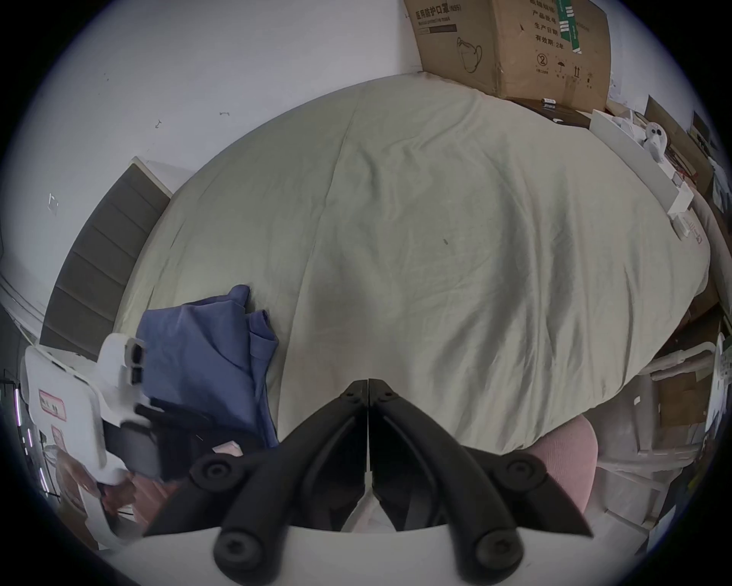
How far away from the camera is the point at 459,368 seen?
142 millimetres

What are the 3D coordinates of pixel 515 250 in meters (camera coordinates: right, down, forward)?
(0.134, -0.038, 0.162)

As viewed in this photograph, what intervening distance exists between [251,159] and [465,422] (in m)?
0.688

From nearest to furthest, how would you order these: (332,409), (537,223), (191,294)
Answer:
(332,409) < (537,223) < (191,294)

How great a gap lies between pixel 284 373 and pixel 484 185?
0.284m

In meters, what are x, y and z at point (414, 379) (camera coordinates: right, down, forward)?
(0.036, 0.063, 0.148)

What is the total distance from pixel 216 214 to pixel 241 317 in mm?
315

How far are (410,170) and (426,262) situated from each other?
0.142 meters

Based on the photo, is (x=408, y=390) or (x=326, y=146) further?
(x=326, y=146)

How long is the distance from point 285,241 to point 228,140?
1043mm

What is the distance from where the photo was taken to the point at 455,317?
15.8cm

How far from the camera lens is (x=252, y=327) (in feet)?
0.658

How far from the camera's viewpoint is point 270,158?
41.0cm

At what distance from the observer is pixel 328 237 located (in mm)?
227

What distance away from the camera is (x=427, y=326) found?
0.161 m

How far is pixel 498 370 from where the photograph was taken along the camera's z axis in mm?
131

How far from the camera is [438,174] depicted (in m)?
0.227

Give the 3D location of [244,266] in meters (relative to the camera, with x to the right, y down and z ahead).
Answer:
(-0.159, -0.036, 0.254)

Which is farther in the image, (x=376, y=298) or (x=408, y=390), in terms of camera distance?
(x=376, y=298)

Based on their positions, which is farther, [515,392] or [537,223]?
[537,223]

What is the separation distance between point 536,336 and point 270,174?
0.471 m

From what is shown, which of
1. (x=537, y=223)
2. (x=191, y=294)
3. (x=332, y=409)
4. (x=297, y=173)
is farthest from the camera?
(x=297, y=173)

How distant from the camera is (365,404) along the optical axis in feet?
0.273
